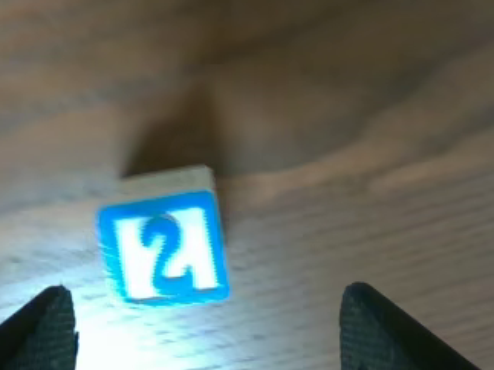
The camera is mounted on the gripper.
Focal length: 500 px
the block at x=159, y=227 sideways distance from gripper (centimetres; count right as positive) ... -1
camera-to-block at x=159, y=227 distance (centimetres) ... 12
